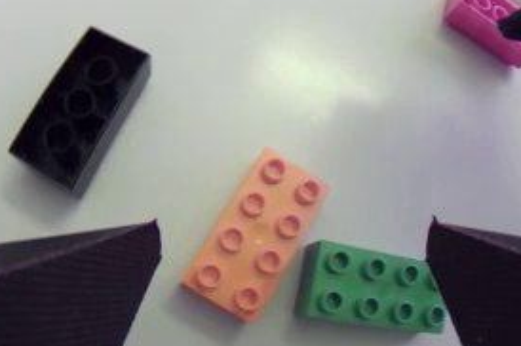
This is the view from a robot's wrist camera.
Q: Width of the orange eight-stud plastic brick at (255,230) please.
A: Roughly 3.2 centimetres.
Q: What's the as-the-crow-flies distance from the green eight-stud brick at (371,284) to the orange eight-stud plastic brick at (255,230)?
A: Roughly 5.1 centimetres.
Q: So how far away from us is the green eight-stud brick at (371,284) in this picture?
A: Roughly 16.2 centimetres.
